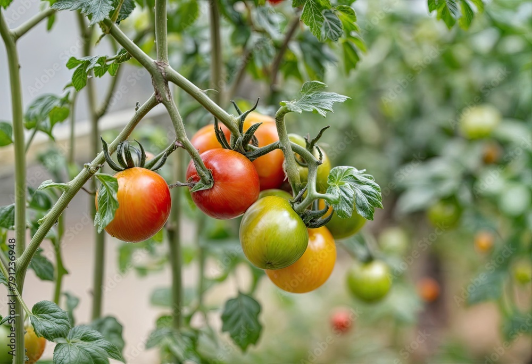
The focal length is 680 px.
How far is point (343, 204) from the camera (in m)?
0.44
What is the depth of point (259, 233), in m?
0.45
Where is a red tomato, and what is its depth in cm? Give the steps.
Location: (139, 205)
Edge pixels: (129, 241), (149, 170)
Span in the image = √((149 − 129)² + (241 − 170)²) = 74 px
Physical span ≈ 4.8 cm
Distance = focal length × physical span ÷ span in the image = 680 × 4.8 ÷ 74 = 44.1 cm
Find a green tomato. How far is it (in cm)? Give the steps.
Location: (273, 233)
Edge pixels: (263, 198), (282, 267)
Span in the image = √((282 − 263)² + (267 − 198)²) = 72 px
Physical span ≈ 4.8 cm
Distance = focal length × physical span ÷ span in the image = 680 × 4.8 ÷ 72 = 45.3 cm
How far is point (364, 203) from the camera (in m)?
0.45
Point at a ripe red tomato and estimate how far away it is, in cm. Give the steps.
Location: (270, 159)
Edge pixels: (259, 114), (274, 188)
Span in the image = √((274 − 259)² + (188 − 114)²) = 76 px
Physical span ≈ 5.6 cm
Distance = focal length × physical span ÷ span in the image = 680 × 5.6 ÷ 76 = 50.1 cm
